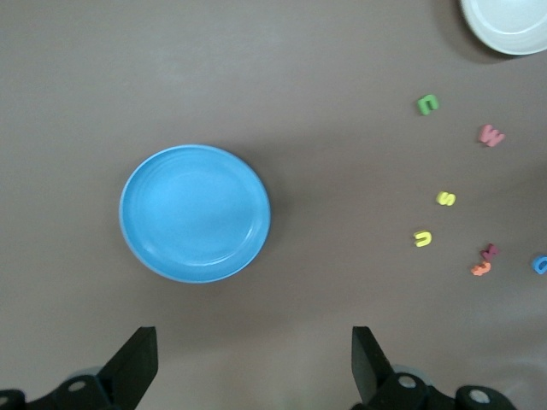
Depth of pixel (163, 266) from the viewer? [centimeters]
Roughly 47 centimeters
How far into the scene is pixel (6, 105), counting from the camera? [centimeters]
Roughly 40 centimeters
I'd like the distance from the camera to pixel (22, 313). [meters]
Roughly 0.48 meters
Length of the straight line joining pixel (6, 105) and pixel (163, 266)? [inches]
Roughly 11 inches
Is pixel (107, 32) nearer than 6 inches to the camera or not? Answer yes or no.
No
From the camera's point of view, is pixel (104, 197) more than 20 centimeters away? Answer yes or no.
Yes
